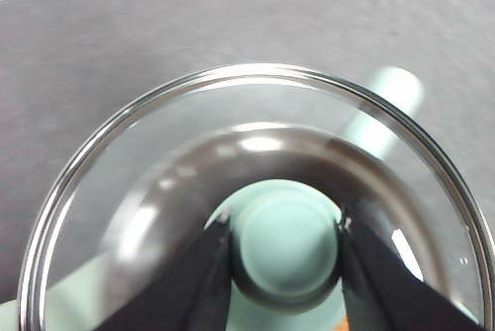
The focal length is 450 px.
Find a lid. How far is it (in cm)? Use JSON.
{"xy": [274, 146], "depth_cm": 18.9}
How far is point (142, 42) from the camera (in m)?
0.444
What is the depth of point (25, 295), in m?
0.140
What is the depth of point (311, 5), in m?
0.490
